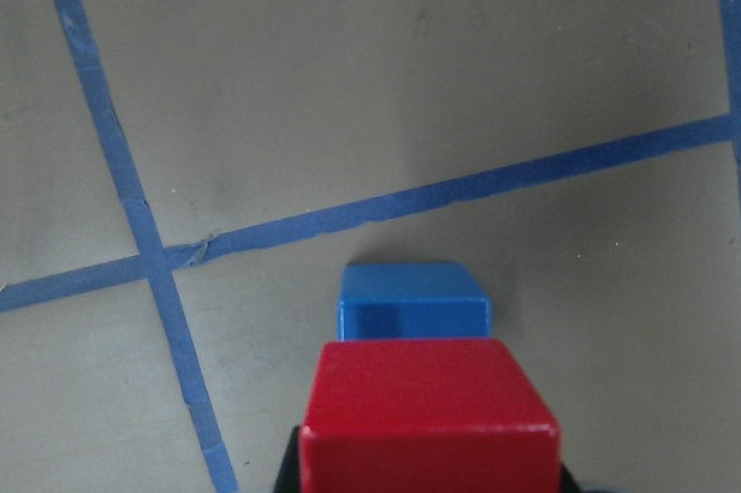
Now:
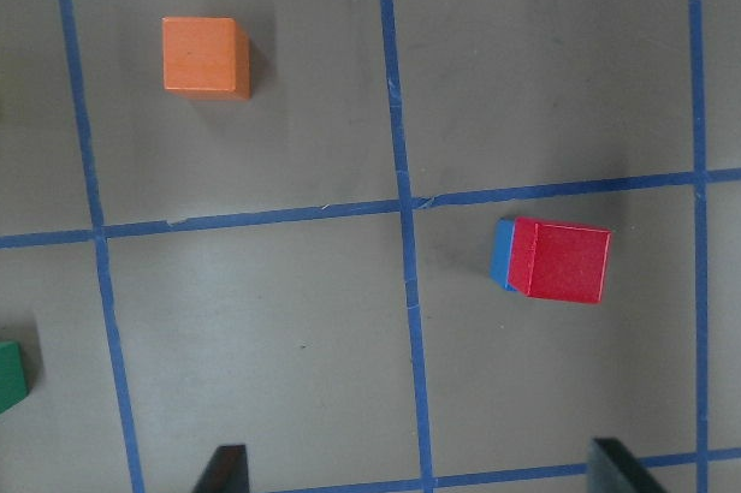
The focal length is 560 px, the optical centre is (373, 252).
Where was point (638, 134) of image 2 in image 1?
[605, 51]
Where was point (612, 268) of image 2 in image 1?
[586, 327]
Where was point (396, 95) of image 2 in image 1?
[84, 45]
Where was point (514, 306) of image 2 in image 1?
hidden
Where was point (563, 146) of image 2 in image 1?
[452, 100]
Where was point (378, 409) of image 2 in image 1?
out of view
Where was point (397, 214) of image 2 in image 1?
[143, 284]
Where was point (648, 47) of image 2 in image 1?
out of view
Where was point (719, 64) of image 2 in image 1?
out of view
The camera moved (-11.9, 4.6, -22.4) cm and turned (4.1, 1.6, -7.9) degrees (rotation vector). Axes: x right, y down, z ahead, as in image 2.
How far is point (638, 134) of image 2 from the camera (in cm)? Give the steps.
Match in image 1: (605, 51)
Lens distortion: small
Without the rotation = (605, 51) rotated by (-4.1, -1.6, 7.9) degrees = (604, 128)
Disparity in x = 604 − 638 = -34 px
Pixels from centre = 604 − 373 = 231 px
Depth = (focal length × move right − pixels from centre × move ahead) ÷ disparity = (560 × (-11.9) − 231 × (-22.4)) ÷ (-34) = (-6664 − (-5174.4)) ÷ (-34) = -1489.6 ÷ (-34) = 43.8 cm
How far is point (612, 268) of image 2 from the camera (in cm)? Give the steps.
Match in image 1: (586, 327)
Lens distortion: small
Without the rotation = (586, 327) rotated by (-4.1, -1.6, 7.9) degrees = (556, 395)
Disparity in y = 395 − 268 = 127 px
Pixels from centre = 395 − 252 = 143 px
Depth = (focal length × move down − pixels from centre × move ahead) ÷ disparity = (560 × 4.6 − 143 × (-22.4)) ÷ 127 = (2576 − (-3203.2)) ÷ 127 = 5779.2 ÷ 127 = 45.5 cm
